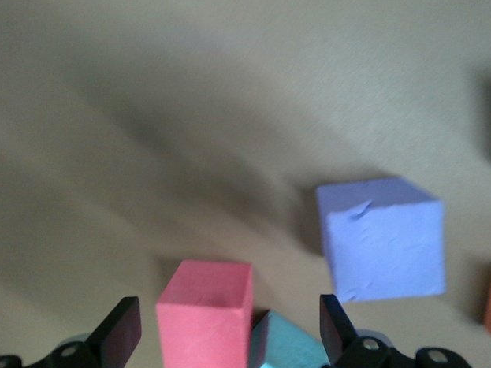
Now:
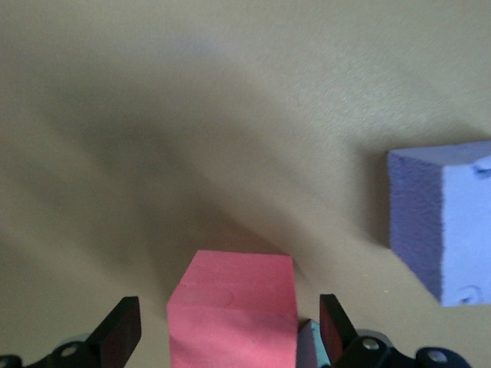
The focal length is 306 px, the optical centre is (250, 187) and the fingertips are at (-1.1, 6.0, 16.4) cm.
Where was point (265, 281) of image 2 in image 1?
[225, 285]
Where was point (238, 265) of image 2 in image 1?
[210, 272]
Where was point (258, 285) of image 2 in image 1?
[220, 288]
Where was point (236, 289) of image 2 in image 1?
[203, 291]
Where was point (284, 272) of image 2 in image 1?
[243, 277]
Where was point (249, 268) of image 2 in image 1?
[218, 275]
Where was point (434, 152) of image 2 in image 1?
[342, 192]
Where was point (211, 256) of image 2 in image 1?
[191, 265]
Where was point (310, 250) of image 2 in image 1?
[265, 257]
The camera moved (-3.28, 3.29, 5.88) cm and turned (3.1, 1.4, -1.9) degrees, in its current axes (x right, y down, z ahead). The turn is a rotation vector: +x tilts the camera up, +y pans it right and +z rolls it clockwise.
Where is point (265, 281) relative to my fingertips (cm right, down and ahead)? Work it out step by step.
In image 1: (225, 285)
Lens distortion: small
With the camera's turn undone = (225, 285) rotated by (-3.1, -1.4, 1.9) degrees = (213, 303)
Parallax in x = 213 - 265 = -52 px
Pixels from centre = 213 - 250 = -37 px
Depth = (focal length · move right - pixels from centre · move ahead) / parallax = (306 · (-3.28) - (-37) · 5.88) / (-52) = (-1003.68 - (-217.56)) / (-52) = -786.12 / (-52) = 15.1 cm
Right of the camera = (x - centre x) · depth / focal length = (265 - 250) · 15.1 / 306 = 0.7 cm
Down from the camera = (y - centre y) · depth / focal length = (281 - 187) · 15.1 / 306 = 4.6 cm
Offset = (right, down, depth) - fingertips = (0.7, 4.6, 15.1) - (-1.1, 6.0, 16.4) = (1.8, -1.4, -1.3) cm
Between the fingers? maybe
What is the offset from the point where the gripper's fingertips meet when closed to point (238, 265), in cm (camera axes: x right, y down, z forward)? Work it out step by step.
In image 1: (210, 272)
Lens distortion: small
With the camera's turn undone = (210, 272) rotated by (-3.1, -1.4, 1.9) degrees = (198, 289)
Parallax in x = 198 - 238 = -40 px
Pixels from centre = 198 - 250 = -52 px
Depth = (focal length · move right - pixels from centre · move ahead) / parallax = (306 · (-3.28) - (-52) · 5.88) / (-40) = (-1003.68 - (-305.76)) / (-40) = -697.92 / (-40) = 17.4 cm
Right of the camera = (x - centre x) · depth / focal length = (238 - 250) · 17.4 / 306 = -0.7 cm
Down from the camera = (y - centre y) · depth / focal length = (265 - 187) · 17.4 / 306 = 4.4 cm
Offset = (right, down, depth) - fingertips = (-0.7, 4.4, 17.4) - (-1.1, 6.0, 16.4) = (0.4, -1.6, 1.0) cm
Between the fingers? maybe
